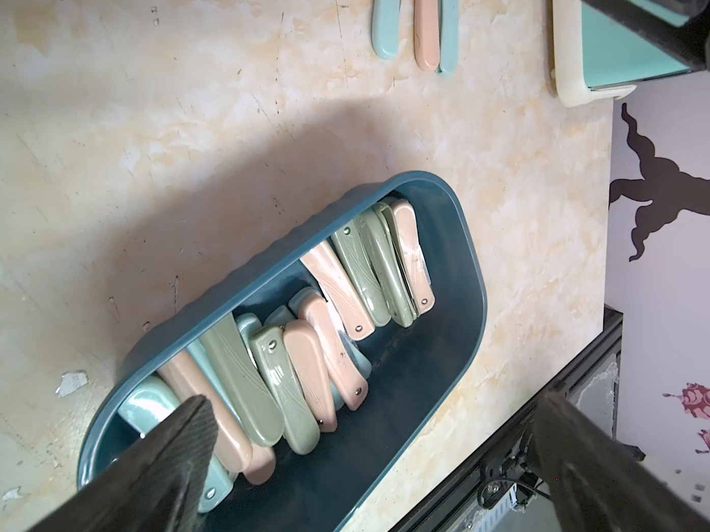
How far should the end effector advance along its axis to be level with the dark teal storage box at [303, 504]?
62 millimeters
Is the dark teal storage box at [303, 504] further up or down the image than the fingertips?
down
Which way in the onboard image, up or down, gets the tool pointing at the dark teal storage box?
down
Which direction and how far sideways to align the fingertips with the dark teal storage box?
43 millimeters to the left
